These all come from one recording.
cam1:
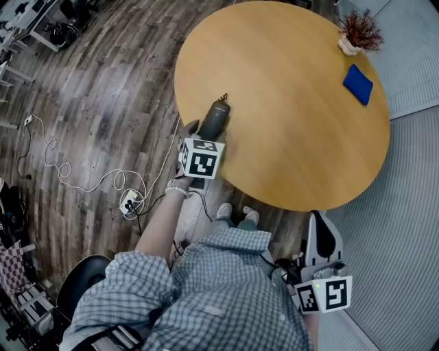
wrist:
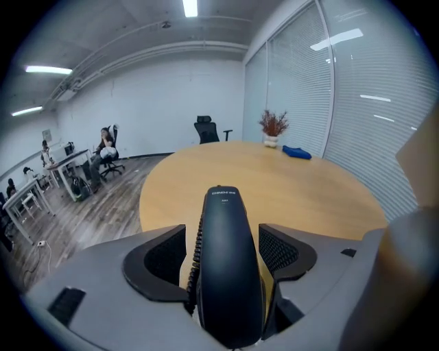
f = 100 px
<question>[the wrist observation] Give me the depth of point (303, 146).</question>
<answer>844 millimetres</answer>
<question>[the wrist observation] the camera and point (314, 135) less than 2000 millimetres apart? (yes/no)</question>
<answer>yes</answer>
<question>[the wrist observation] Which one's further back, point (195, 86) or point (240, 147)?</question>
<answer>point (195, 86)</answer>
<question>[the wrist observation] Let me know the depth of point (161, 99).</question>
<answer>2046 millimetres</answer>
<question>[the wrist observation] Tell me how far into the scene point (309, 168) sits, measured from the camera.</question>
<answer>364 millimetres</answer>
